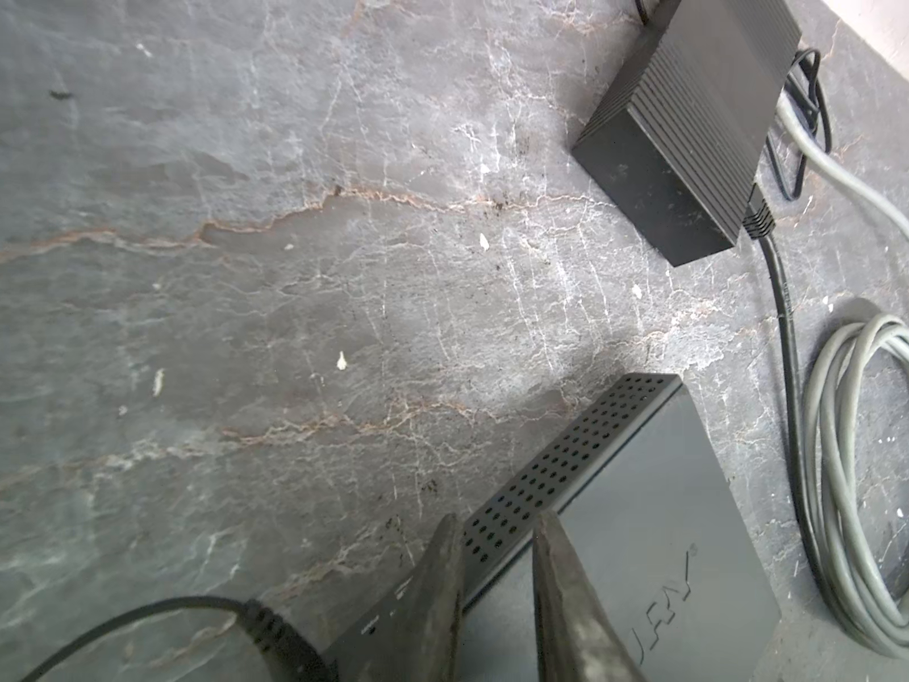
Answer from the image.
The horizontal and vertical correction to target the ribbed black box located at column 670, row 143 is 0.060 m to the right and 0.080 m up.
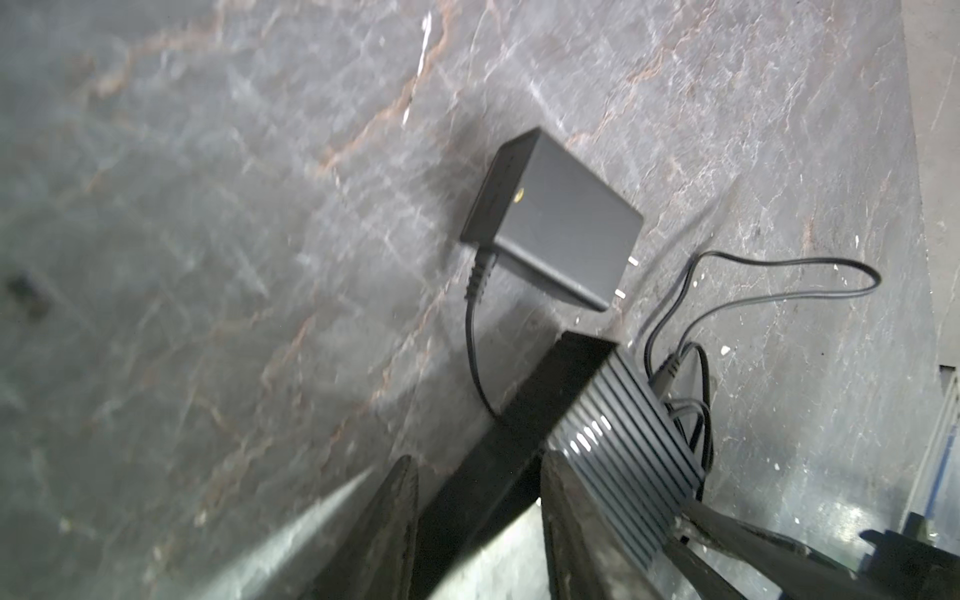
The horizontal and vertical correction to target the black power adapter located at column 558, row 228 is 0.024 m to the right and 0.058 m up.
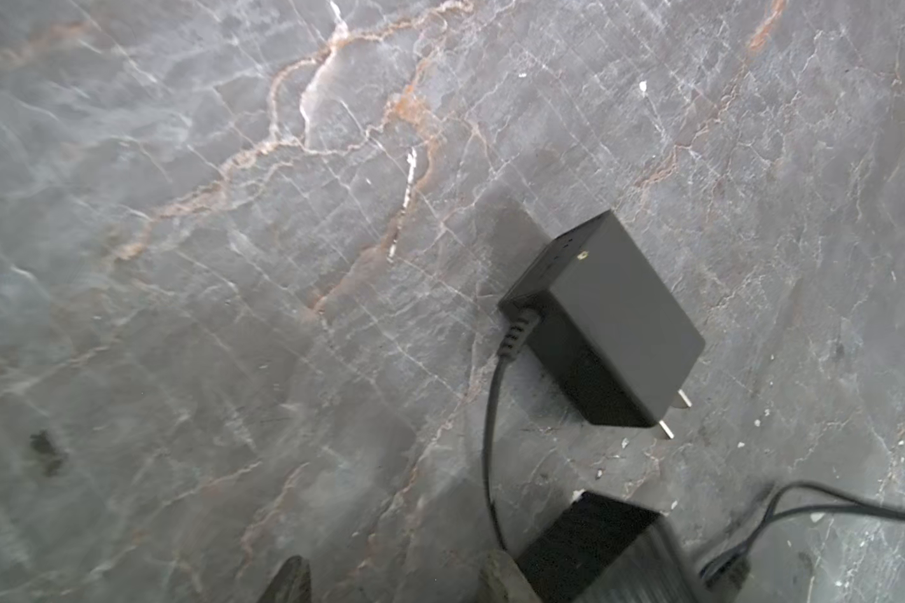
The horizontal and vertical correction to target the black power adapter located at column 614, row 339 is 0.061 m to the right and 0.036 m up.
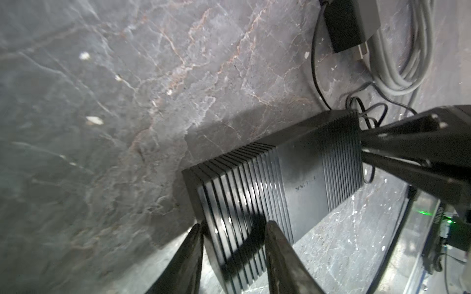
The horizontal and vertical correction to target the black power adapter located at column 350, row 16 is 0.096 m to the right and 0.111 m up.
